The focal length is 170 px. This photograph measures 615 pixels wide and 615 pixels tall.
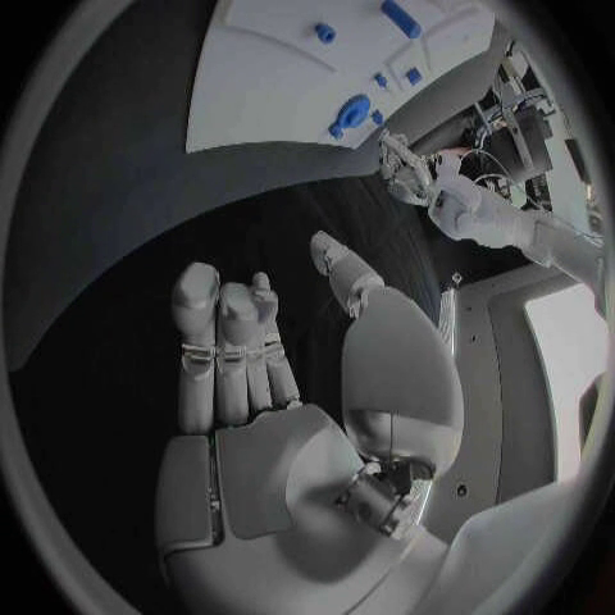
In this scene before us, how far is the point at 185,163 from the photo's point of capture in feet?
0.465

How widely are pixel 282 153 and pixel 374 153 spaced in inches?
16.52

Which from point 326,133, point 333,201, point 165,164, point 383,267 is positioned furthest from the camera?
point 383,267

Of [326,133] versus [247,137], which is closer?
[247,137]

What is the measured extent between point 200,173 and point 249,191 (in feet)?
0.429

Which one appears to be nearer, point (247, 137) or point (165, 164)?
point (165, 164)

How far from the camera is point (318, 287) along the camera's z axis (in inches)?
30.74

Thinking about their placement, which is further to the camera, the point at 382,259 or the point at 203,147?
the point at 382,259

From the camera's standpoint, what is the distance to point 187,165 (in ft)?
0.484

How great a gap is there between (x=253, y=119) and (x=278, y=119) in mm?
39

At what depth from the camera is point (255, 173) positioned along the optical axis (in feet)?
0.844

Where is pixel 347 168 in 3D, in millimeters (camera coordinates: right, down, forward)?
(152, -373, 496)

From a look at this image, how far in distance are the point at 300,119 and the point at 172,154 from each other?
0.554ft

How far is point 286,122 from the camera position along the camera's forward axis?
179mm

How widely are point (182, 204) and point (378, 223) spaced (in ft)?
4.628

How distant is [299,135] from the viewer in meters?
0.218

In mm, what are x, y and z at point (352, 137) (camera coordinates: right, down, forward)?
(113, -303, 304)

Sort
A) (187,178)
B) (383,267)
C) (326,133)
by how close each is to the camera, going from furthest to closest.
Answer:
(383,267), (326,133), (187,178)

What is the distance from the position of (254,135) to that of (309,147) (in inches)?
5.82

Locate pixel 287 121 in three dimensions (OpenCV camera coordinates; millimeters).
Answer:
(-20, -198, 177)

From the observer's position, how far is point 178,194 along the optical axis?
0.567ft

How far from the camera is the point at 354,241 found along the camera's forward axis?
101.2 centimetres

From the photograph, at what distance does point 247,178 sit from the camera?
0.255 m
